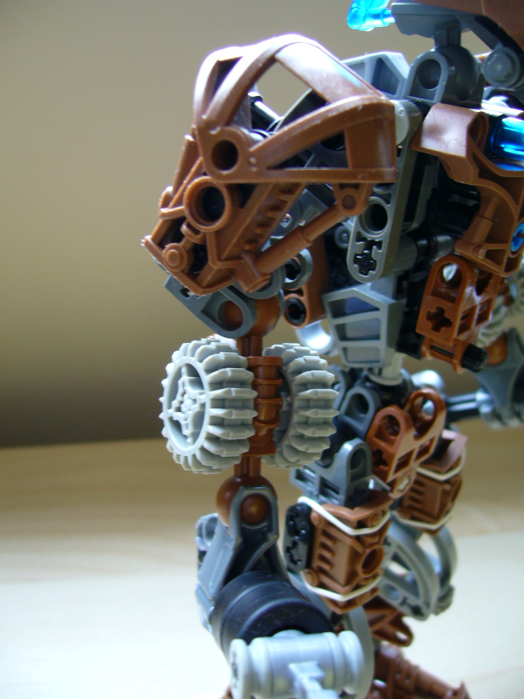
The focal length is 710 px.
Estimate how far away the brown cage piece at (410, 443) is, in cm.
15.1
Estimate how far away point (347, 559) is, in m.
0.150
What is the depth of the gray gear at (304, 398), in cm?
12.5
